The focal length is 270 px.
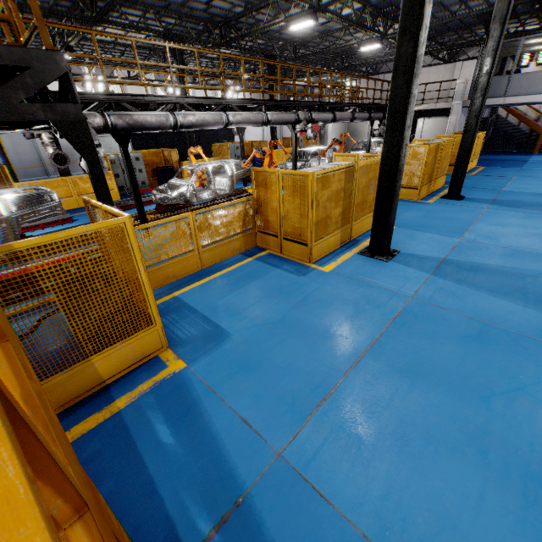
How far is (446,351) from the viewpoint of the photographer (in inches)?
164

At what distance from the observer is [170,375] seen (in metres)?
4.00

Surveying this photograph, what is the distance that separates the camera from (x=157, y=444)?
10.3ft

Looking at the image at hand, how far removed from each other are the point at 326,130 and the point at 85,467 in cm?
2903

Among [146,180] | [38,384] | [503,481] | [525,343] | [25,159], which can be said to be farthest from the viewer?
[25,159]

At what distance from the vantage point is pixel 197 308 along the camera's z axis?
18.0 feet

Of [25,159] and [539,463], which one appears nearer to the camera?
[539,463]

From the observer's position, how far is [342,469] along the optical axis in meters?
2.81

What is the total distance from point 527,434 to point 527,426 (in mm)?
123

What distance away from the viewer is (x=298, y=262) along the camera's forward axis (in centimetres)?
714

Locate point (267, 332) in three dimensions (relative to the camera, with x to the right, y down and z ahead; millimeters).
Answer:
(-67, 1075, 4746)

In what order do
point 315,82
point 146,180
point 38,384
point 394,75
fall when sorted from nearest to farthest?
point 38,384 < point 394,75 < point 315,82 < point 146,180

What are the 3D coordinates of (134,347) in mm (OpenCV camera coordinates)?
(-2058, 1153, 4078)

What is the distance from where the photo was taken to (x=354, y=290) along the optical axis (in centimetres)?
579

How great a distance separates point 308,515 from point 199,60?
110 feet

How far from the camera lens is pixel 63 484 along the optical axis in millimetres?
1067

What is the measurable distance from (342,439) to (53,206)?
963 centimetres

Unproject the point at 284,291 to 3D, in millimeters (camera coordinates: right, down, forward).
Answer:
(285, 451, 5891)

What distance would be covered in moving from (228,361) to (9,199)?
8.02m

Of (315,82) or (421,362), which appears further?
(315,82)

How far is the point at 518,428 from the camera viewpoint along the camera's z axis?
309cm

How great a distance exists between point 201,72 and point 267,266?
33.6 meters

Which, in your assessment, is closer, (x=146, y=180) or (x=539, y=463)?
(x=539, y=463)
